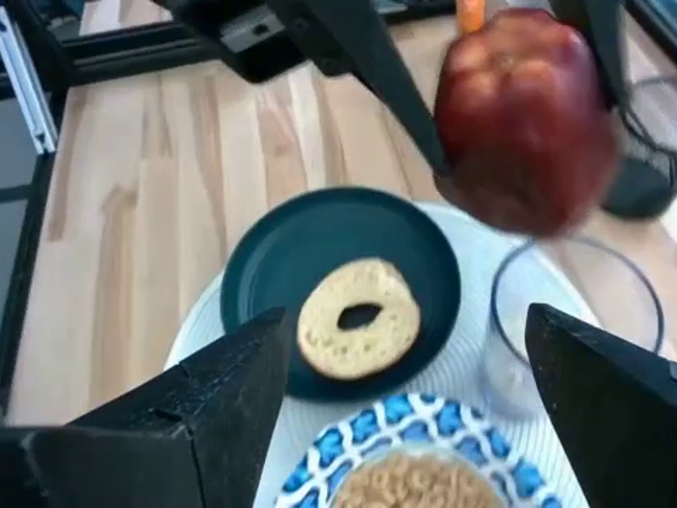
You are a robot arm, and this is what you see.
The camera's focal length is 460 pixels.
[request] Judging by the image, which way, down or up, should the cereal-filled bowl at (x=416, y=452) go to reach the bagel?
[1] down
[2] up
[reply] [2] up
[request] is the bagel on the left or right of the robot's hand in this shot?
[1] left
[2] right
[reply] [1] left
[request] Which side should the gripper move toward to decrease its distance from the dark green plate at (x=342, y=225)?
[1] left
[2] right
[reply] [1] left
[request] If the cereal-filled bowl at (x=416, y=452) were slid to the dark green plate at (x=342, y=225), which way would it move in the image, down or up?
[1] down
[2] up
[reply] [2] up
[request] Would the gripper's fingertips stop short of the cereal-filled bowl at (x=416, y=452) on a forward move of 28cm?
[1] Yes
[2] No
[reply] [2] No
